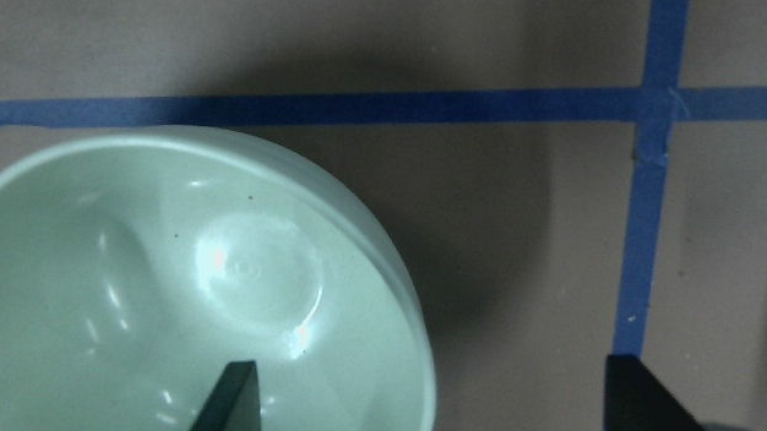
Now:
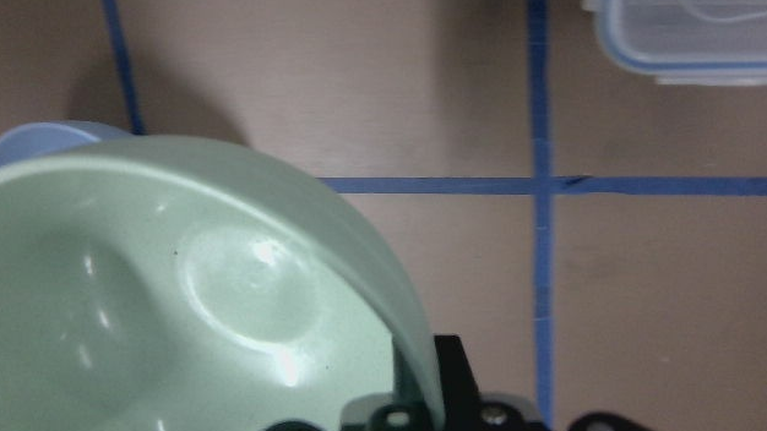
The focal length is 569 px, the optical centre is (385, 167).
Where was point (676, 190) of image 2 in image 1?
[112, 119]
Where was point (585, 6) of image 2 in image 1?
out of view
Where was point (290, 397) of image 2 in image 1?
out of view
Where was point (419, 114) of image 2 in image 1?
out of view
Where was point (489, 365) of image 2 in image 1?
out of view
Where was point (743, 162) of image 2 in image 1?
[189, 70]
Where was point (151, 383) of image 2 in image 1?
out of view
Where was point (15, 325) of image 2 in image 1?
out of view
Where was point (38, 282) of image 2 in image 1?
out of view
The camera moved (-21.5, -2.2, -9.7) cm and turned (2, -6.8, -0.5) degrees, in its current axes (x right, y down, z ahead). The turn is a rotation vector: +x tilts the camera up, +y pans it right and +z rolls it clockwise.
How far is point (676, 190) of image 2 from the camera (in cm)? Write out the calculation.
In image 1: (112, 119)
Lens distortion: small
Without the rotation = (112, 119) rotated by (-2, 6.8, 0.5) degrees = (192, 139)
Parallax in x = 192 - 676 = -484 px
Pixels from centre = 192 - 385 = -193 px
Depth = (focal length * move right - pixels from centre * move ahead) / parallax = (569 * (-21.5) - (-193) * (-9.7)) / (-484) = (-12233.5 - 1872.1) / (-484) = -14105.6 / (-484) = 29.1 cm
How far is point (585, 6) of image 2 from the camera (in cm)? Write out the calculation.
In image 1: out of view, so can't triangulate
Depth ~ 27.5 cm
